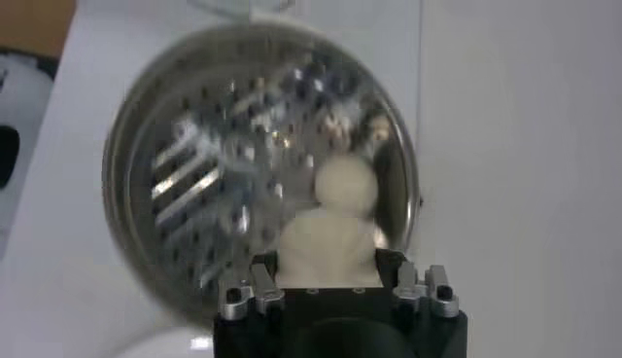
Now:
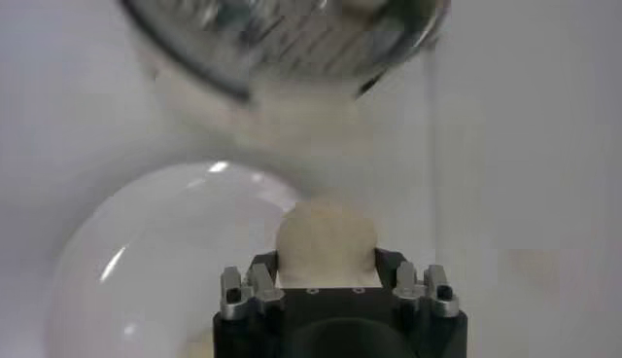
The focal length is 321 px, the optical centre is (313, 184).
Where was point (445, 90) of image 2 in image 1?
[428, 239]
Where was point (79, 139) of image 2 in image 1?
[91, 298]
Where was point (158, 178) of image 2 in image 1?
[152, 339]
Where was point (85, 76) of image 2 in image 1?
[104, 241]
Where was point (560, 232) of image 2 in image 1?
out of view
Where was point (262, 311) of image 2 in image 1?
on the gripper
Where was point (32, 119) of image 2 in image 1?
[55, 281]
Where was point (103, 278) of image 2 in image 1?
out of view
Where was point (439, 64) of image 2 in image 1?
[425, 213]
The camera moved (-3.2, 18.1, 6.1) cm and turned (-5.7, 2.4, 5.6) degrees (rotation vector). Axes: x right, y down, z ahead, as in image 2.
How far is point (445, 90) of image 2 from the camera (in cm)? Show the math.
Same point in image 1: (428, 239)
Lens distortion: small
With the camera's turn undone = (428, 239) rotated by (5.7, -2.4, -5.6) degrees = (415, 196)
Disparity in y = 196 - 90 = 106 px
Pixels from centre = 196 - 184 = 12 px
Depth = (focal length * move down - pixels from centre * move ahead) / disparity = (321 * 18.1 - 12 * 6.1) / 106 = (5810.1 - 73.2) / 106 = 5736.9 / 106 = 54.1 cm
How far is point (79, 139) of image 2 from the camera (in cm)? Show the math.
Same point in image 1: (91, 298)
Lens distortion: small
With the camera's turn undone = (91, 298) rotated by (5.7, -2.4, -5.6) degrees = (89, 287)
Disparity in y = 287 - 139 = 148 px
Pixels from centre = 287 - 184 = 103 px
Depth = (focal length * move down - pixels from centre * move ahead) / disparity = (321 * 18.1 - 103 * 6.1) / 148 = (5810.1 - 628.3) / 148 = 5181.8 / 148 = 35.0 cm
